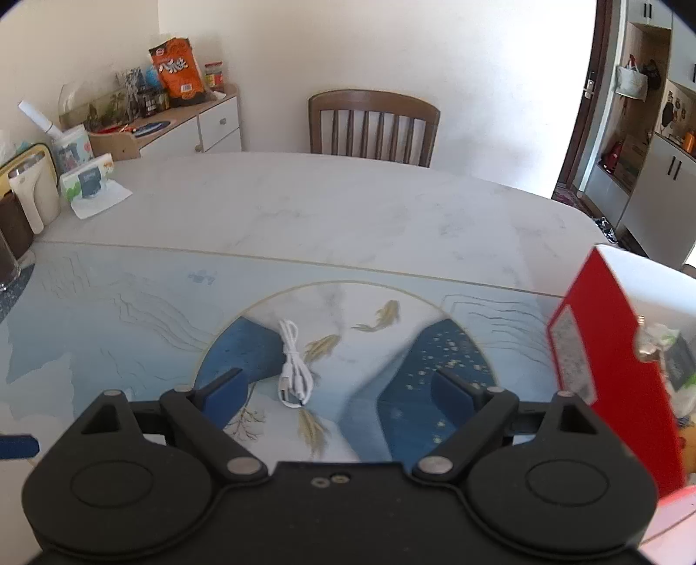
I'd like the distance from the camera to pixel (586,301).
21.3 centimetres

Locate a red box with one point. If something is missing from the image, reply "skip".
(609,370)

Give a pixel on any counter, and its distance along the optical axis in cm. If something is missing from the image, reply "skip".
(331,217), 39.7 centimetres

